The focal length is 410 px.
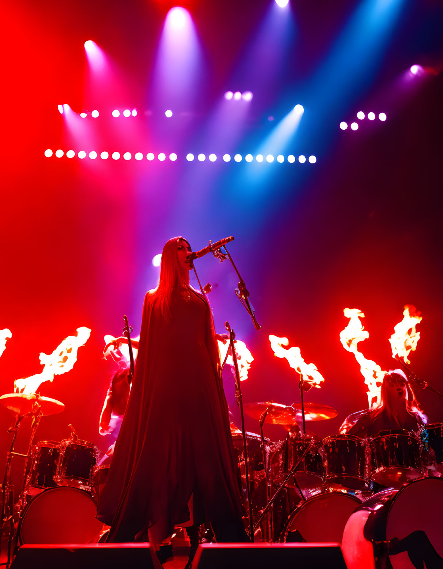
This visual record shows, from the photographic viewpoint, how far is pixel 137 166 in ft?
25.5

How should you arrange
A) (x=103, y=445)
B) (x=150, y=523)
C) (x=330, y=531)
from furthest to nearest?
(x=103, y=445), (x=330, y=531), (x=150, y=523)

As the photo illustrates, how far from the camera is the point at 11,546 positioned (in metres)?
4.50

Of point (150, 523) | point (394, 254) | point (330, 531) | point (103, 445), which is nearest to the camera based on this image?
point (150, 523)

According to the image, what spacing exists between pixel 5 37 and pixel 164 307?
651cm

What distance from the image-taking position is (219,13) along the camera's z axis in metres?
6.93

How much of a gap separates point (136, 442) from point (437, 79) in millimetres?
8836

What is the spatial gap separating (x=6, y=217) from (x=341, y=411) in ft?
22.4

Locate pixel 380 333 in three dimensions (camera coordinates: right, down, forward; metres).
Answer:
(2.91, 0.90, 7.58)

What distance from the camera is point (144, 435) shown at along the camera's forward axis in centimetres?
277

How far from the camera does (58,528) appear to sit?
4210 mm

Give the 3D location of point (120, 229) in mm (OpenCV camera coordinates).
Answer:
(-1853, -1010, 7580)

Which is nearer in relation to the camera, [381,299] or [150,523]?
[150,523]

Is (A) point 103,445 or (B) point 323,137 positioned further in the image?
(B) point 323,137

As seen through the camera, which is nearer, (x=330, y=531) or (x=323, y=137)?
(x=330, y=531)

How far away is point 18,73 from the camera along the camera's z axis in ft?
24.0

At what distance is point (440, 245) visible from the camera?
312 inches

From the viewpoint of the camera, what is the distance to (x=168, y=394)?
2870mm

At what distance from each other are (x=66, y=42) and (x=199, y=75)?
2.35 meters

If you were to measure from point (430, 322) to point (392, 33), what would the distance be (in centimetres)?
521

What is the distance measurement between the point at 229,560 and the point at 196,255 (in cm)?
203

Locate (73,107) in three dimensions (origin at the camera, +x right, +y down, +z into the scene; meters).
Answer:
(-2.77, -3.31, 7.72)

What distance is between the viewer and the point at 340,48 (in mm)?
7535
